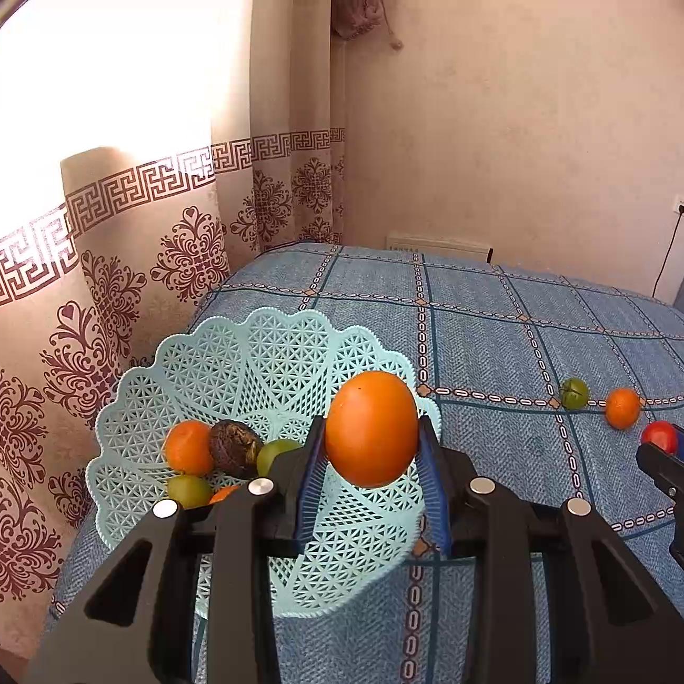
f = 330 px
- If the camera were pointing due south, would the green fruit at pixel (189, 490) be west or east of the large orange fruit at pixel (371, 421)?
- east
- Which way in the image would the green fruit at pixel (189, 490) need to slide to cover the large orange fruit at pixel (371, 421), left or right?
- right
